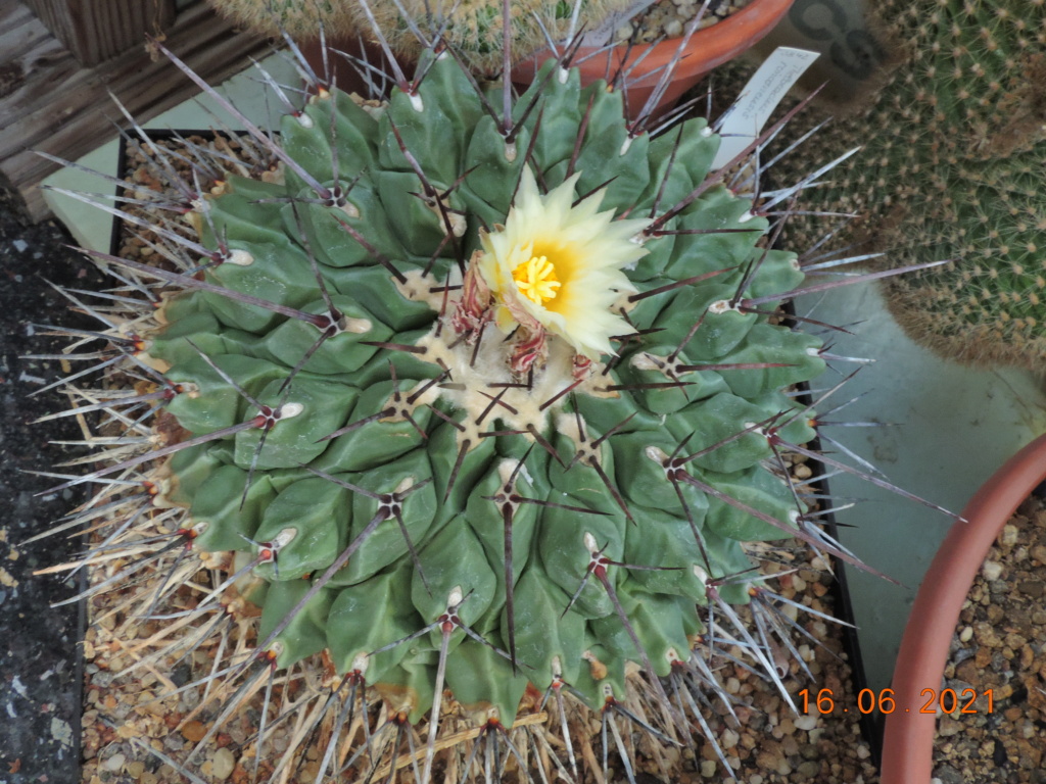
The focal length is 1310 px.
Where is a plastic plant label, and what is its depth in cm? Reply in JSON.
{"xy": [760, 100], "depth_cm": 40.3}
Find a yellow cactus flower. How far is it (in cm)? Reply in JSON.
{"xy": [562, 265], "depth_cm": 26.1}
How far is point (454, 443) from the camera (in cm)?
29.5
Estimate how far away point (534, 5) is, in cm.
34.2
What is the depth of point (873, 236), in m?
0.44
